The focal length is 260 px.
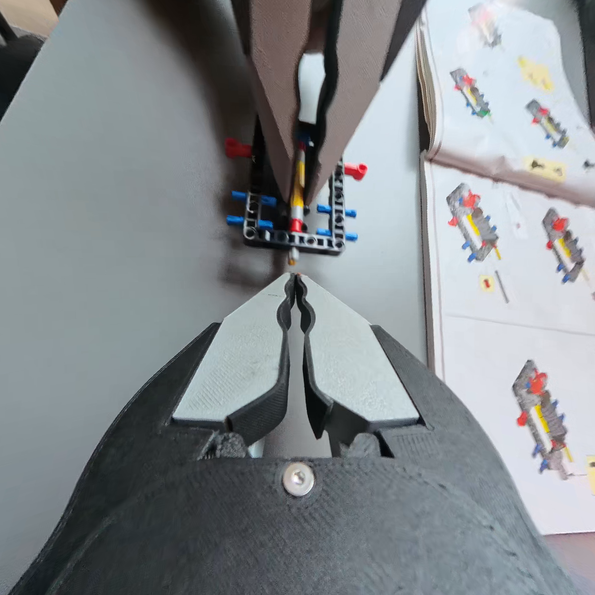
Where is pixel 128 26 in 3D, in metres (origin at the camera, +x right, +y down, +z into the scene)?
(-0.118, -0.188, 0.182)

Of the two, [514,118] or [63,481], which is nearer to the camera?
[63,481]

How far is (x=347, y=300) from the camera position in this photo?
173 mm

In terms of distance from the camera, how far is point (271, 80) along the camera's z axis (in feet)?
0.384

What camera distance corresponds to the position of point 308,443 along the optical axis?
0.145 meters

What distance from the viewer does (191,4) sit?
200 millimetres

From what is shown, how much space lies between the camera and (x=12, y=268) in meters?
0.132

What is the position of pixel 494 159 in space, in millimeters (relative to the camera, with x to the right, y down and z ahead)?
(164, -115, 218)

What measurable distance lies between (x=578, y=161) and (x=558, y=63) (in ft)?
0.541

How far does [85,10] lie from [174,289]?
20.4cm

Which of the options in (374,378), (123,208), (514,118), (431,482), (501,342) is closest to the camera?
(431,482)

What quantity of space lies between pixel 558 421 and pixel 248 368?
23.6cm

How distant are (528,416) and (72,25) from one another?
40.3 cm

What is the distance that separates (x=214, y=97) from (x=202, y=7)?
0.274 feet

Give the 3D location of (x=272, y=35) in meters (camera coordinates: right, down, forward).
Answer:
(-0.011, -0.109, 0.110)

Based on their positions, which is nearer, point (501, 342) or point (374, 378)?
point (374, 378)

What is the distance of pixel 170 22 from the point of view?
0.629 feet

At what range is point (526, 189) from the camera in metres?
0.235

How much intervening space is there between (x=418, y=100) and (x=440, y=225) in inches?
4.99

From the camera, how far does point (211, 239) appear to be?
161 millimetres

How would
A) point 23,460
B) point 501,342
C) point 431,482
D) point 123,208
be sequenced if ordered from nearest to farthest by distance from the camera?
point 431,482
point 23,460
point 123,208
point 501,342

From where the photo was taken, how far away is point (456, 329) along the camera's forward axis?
0.183m
